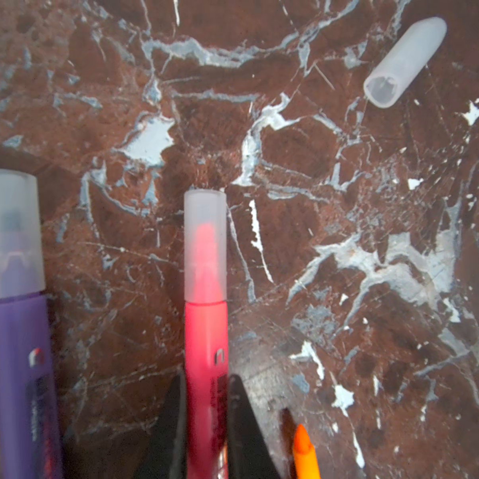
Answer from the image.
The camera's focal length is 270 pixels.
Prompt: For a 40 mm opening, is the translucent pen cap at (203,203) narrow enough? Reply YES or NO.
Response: YES

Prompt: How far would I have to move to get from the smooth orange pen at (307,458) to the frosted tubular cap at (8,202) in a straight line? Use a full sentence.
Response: The distance of the smooth orange pen at (307,458) from the frosted tubular cap at (8,202) is about 130 mm.

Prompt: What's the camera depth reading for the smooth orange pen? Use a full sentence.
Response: The smooth orange pen lies at roughly 98 mm from the camera.

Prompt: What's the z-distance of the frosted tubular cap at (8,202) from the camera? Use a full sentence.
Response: The frosted tubular cap at (8,202) sits 81 mm from the camera.

